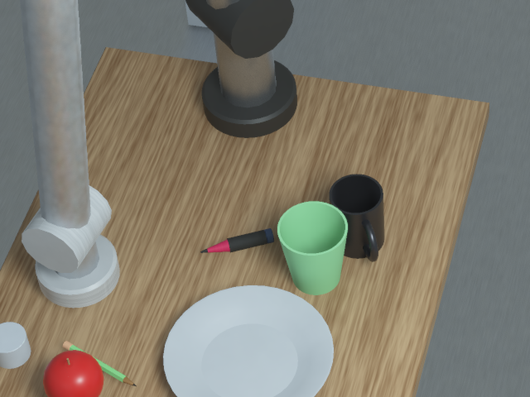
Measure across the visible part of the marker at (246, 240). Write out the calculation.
Actual span ≈ 9.4 cm
Edges: (200, 252), (273, 234)
Span in pixels = sqrt((273 - 200)^2 + (252 - 234)^2) = 75 px
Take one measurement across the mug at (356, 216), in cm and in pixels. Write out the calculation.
Actual span ≈ 10.7 cm
Edges: (355, 174), (358, 258)
Span in pixels = sqrt((358 - 355)^2 + (258 - 174)^2) = 84 px
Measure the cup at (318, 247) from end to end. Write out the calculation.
Actual span ≈ 11.3 cm
Edges: (304, 203), (332, 288)
Span in pixels = sqrt((332 - 304)^2 + (288 - 203)^2) = 89 px
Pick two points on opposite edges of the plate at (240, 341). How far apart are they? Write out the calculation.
Actual span ≈ 20.0 cm
Edges: (166, 341), (332, 341)
Span in pixels = 332 - 166 = 166 px
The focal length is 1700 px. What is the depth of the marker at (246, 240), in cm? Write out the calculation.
Depth = focal length * actual span / span in pixels = 1700 * 9.4 / 75 = 213.1 cm
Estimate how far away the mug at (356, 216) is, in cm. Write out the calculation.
Depth = focal length * actual span / span in pixels = 1700 * 10.7 / 84 = 216.5 cm
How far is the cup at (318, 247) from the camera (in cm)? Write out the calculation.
Depth = focal length * actual span / span in pixels = 1700 * 11.3 / 89 = 215.8 cm
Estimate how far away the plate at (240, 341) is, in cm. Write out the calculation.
Depth = focal length * actual span / span in pixels = 1700 * 20.0 / 166 = 204.8 cm
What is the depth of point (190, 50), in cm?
357.6
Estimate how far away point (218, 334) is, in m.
2.078
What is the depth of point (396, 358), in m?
2.040
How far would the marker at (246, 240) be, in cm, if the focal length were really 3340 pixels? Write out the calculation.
Depth = focal length * actual span / span in pixels = 3340 * 9.4 / 75 = 418.6 cm
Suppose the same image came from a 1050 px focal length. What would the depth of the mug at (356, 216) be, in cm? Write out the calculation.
Depth = focal length * actual span / span in pixels = 1050 * 10.7 / 84 = 133.8 cm
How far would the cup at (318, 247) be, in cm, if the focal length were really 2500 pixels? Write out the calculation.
Depth = focal length * actual span / span in pixels = 2500 * 11.3 / 89 = 317.4 cm
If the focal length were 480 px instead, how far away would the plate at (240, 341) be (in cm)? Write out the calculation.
Depth = focal length * actual span / span in pixels = 480 * 20.0 / 166 = 57.8 cm
